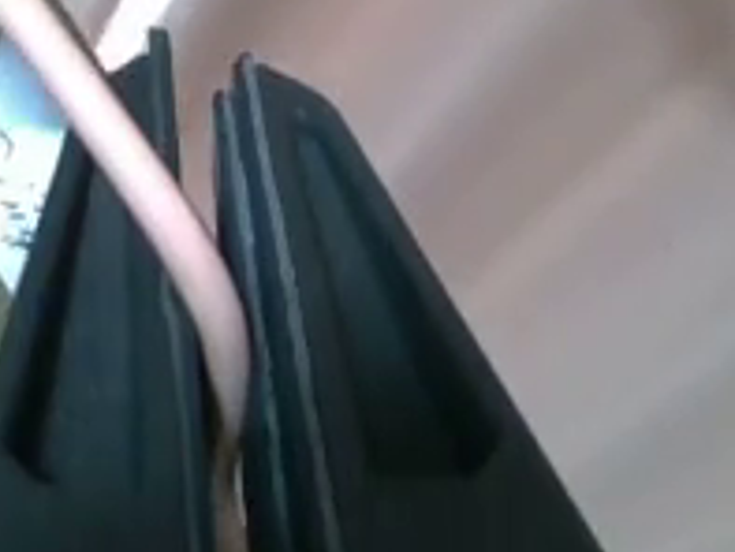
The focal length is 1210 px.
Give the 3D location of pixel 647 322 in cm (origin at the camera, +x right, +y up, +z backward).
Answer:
(15.8, -2.5, -75.5)

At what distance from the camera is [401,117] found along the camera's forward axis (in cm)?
73.4

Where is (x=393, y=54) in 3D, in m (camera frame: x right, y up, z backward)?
(0.014, 0.130, -0.713)

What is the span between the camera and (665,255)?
725 millimetres

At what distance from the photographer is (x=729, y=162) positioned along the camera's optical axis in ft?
2.223

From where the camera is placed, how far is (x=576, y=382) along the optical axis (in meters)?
0.796

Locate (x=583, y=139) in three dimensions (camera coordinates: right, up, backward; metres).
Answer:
(0.115, 0.076, -0.693)

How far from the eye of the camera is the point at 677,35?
642mm

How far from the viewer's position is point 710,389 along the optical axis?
76.3 cm

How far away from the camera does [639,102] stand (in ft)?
2.197

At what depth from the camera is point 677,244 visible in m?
0.718

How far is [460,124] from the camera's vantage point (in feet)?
2.353
